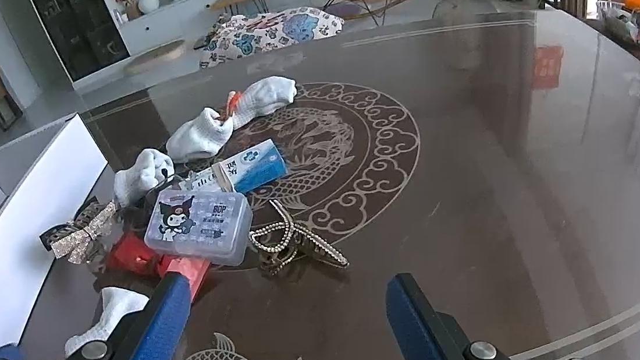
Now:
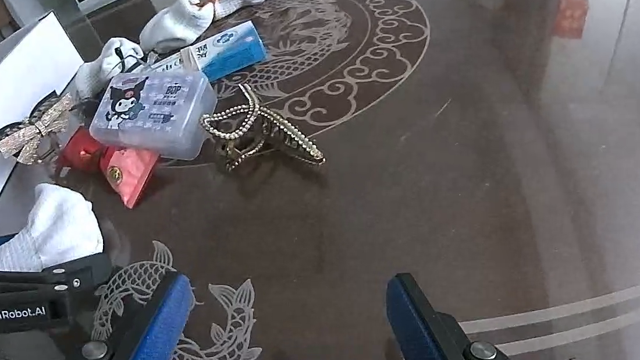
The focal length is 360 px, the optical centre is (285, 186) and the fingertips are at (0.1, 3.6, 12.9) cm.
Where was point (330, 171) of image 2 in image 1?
[353, 271]
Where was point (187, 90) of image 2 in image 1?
[232, 209]
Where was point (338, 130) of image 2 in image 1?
[355, 236]
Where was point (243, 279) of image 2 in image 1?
[295, 357]
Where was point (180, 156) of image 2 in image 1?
[228, 263]
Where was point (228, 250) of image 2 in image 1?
[278, 336]
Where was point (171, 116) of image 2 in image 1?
[221, 232]
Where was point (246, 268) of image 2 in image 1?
[295, 349]
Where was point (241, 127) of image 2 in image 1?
[281, 242]
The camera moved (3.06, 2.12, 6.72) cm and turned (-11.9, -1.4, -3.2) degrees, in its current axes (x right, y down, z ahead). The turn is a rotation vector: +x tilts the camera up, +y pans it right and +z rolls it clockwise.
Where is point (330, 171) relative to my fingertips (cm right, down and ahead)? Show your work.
In image 1: (353, 271)
Lens distortion: too large to triangulate
Estimated depth ≈ 21.9 cm
Right of the camera = (x − centre x) × depth / focal length = (330 − 285) × 21.9 / 360 = 2.7 cm
Down from the camera = (y − centre y) × depth / focal length = (171 − 186) × 21.9 / 360 = -0.9 cm
From the fingertips = (right, down, depth) − fingertips = (2.7, -0.9, 21.9) − (0.1, 3.6, 12.9) = (2.6, -4.5, 9.0) cm
Would the fingertips close on that exact spot? no
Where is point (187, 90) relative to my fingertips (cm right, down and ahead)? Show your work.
In image 1: (232, 209)
Lens distortion: too large to triangulate
Estimated depth ≈ 24.0 cm
Right of the camera ≈ -6.9 cm
Down from the camera ≈ -6.8 cm
From the fingertips = (right, down, depth) − fingertips = (-6.9, -6.8, 24.0) − (0.1, 3.6, 12.9) = (-7.0, -10.4, 11.1) cm
Would the fingertips close on that exact spot? no
